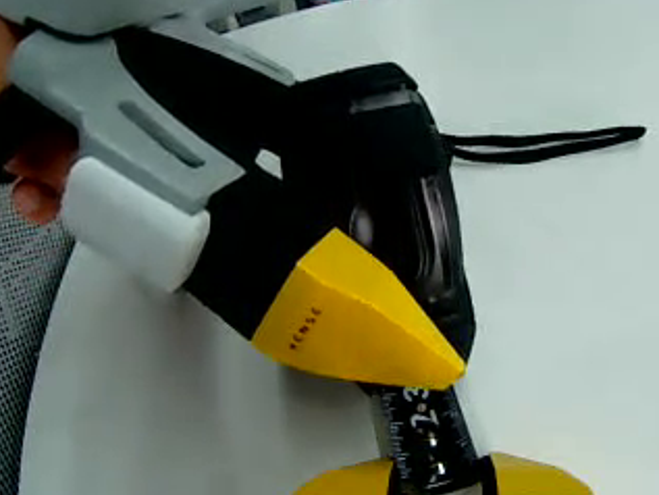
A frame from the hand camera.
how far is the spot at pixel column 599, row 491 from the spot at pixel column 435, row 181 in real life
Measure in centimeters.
10.3 centimeters
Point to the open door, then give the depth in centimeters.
no open door visible
